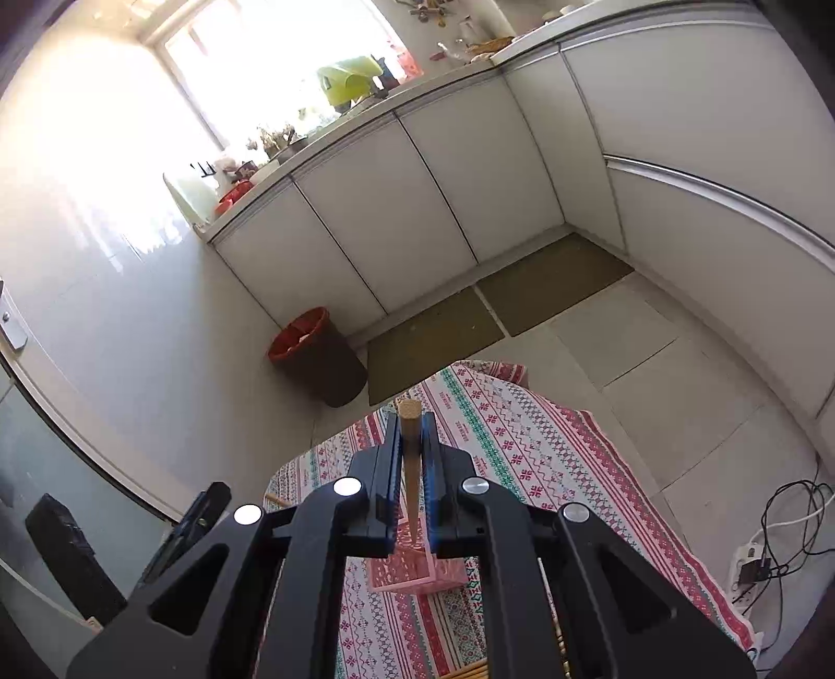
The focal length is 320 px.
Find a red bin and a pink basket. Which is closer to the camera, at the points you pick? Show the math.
Red bin: at (311, 352), depth ≈ 99.5 cm
Pink basket: at (413, 569), depth ≈ 32.5 cm
Compare the depths: 32.5 < 99.5
Closer to the camera: pink basket
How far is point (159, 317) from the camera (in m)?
0.659
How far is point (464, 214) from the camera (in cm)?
107.4
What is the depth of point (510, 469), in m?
0.392
